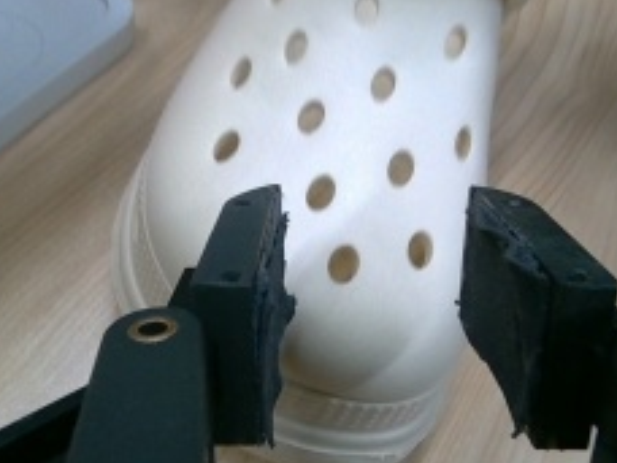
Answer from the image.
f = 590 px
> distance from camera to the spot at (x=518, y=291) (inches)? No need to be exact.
~3 in
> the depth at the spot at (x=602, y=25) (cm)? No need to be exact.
~32 cm
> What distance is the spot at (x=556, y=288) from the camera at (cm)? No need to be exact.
~7 cm
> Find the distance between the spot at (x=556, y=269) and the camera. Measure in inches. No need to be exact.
~3 in
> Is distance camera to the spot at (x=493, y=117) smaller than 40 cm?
yep
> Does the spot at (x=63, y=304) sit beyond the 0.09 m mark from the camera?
yep
